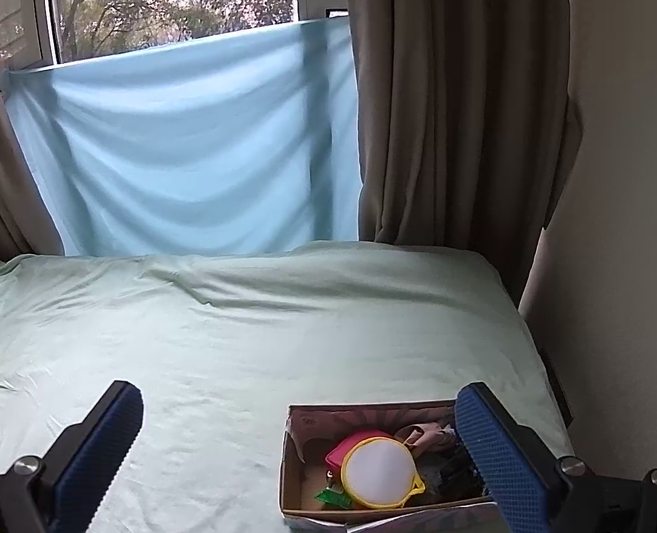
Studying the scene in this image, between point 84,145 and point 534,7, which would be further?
point 84,145

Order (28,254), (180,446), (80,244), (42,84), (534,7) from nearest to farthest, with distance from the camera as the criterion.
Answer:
(180,446), (534,7), (42,84), (28,254), (80,244)

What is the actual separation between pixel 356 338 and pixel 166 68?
0.932m

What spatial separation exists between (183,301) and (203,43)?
29.14 inches

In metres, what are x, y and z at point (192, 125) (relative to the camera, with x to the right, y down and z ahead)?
(-0.406, -0.435, 1.035)

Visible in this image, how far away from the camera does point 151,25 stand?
2.917 ft

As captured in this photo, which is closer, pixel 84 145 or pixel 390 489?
pixel 390 489

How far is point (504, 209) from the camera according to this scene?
97.0 cm

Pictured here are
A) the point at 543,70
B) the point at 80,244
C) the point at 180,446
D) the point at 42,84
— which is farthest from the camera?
the point at 80,244

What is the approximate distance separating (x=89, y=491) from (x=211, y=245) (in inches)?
49.36

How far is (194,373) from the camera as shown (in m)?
0.690

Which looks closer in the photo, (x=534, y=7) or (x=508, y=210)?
(x=534, y=7)

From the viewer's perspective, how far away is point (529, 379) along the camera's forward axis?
2.082ft

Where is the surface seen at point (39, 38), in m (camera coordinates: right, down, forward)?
(-0.979, -0.821, 0.826)

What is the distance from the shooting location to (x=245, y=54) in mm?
929

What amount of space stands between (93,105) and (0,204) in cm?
49.9

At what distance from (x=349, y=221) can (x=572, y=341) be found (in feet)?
2.552

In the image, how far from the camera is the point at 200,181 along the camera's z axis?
1136mm

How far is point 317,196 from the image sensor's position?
3.866 ft

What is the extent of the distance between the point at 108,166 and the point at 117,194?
0.364 feet

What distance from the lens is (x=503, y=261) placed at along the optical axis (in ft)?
3.411

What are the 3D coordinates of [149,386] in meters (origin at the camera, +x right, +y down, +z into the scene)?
(-0.355, 0.240, 0.659)

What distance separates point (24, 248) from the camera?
1.064m
